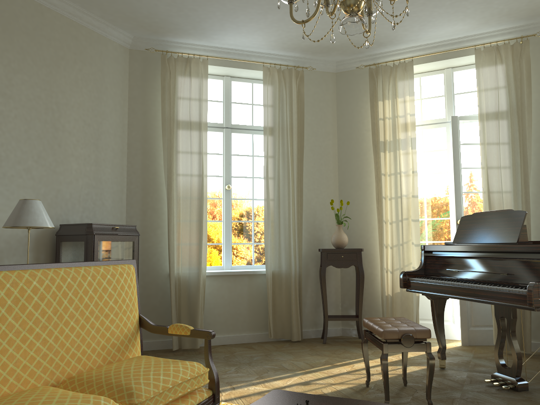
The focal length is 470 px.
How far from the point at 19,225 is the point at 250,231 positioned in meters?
3.03

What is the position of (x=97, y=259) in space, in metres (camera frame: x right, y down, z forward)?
(-1.56, 0.51, 4.23)

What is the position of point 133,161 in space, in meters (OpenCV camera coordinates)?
(-1.58, -0.48, 5.42)

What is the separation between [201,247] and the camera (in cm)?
529

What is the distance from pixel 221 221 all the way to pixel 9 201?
2.53m

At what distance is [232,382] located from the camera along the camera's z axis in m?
4.02

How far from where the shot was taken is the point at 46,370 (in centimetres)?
216

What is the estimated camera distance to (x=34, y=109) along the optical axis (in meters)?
4.36

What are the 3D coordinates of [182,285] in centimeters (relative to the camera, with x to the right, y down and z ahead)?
(-99, 94, 531)

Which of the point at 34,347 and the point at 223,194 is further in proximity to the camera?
the point at 223,194

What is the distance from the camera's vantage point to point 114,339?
254cm

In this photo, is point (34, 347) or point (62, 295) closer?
point (34, 347)

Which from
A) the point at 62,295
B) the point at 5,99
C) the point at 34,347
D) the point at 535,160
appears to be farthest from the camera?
the point at 535,160

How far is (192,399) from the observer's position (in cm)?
233

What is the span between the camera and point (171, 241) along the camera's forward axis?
525 centimetres

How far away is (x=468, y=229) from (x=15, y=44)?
4362mm

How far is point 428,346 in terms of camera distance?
11.0 feet

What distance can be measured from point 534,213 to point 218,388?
422cm

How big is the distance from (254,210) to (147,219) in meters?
1.43

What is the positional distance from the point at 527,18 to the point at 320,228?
333cm

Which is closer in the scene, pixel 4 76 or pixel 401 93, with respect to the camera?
pixel 4 76

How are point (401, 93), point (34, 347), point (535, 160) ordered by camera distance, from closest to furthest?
point (34, 347) → point (535, 160) → point (401, 93)

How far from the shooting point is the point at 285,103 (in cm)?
586
